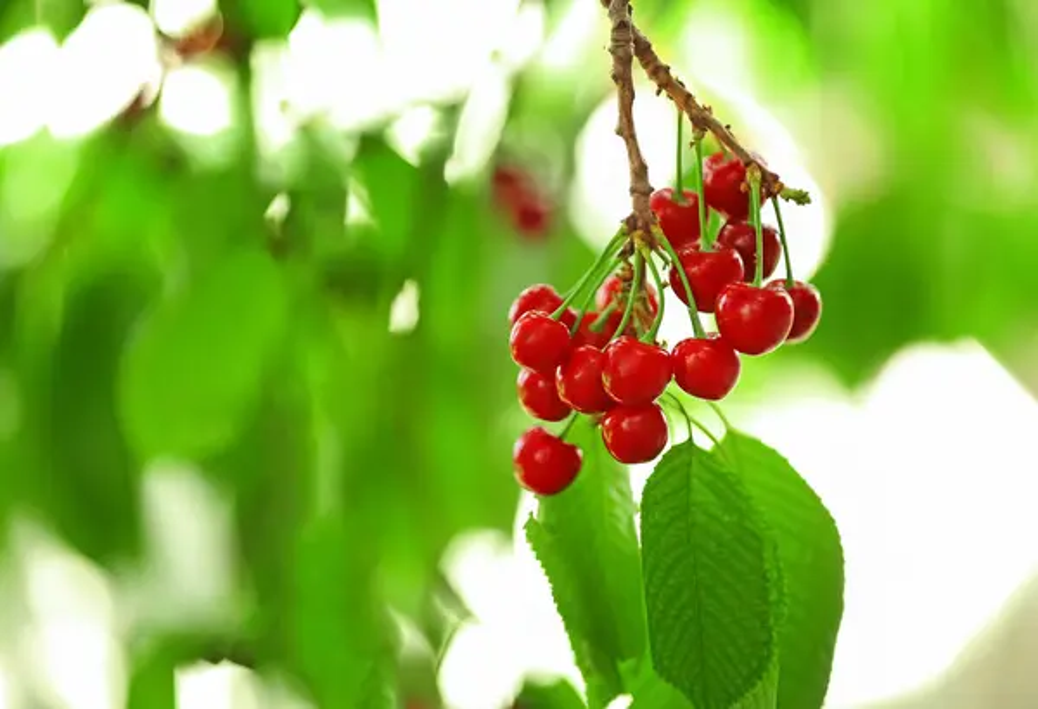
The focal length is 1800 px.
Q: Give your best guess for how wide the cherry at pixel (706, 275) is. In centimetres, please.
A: About 2.0 cm
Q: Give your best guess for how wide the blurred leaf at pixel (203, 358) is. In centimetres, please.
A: About 5.0 cm
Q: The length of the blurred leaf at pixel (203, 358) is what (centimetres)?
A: About 9.0 cm
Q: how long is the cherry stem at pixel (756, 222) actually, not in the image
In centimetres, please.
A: About 3.2 cm
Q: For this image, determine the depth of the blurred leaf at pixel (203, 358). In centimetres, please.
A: About 68.6 cm
